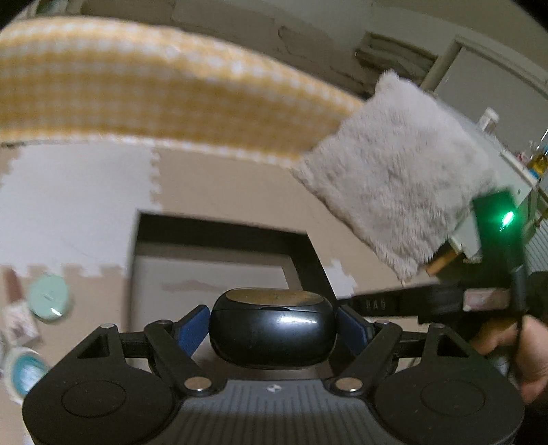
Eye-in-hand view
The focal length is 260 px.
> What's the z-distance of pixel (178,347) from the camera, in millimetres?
80mm.
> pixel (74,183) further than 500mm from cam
No.
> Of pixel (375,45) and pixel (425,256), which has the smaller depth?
Pixel (425,256).
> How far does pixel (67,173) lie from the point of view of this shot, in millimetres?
290mm.
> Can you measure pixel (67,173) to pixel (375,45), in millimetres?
2246mm.
